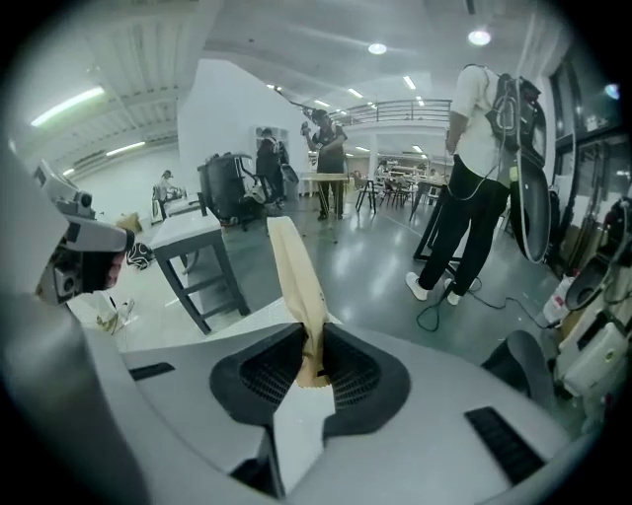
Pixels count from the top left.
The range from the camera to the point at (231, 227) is 211.6 centimetres.
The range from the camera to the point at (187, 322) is 89.1 centimetres.
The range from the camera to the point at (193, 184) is 230.1 centimetres.
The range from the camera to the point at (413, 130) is 387.6 centimetres.
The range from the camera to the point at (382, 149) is 484.0 centimetres.
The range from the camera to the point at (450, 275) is 108.3 centimetres.
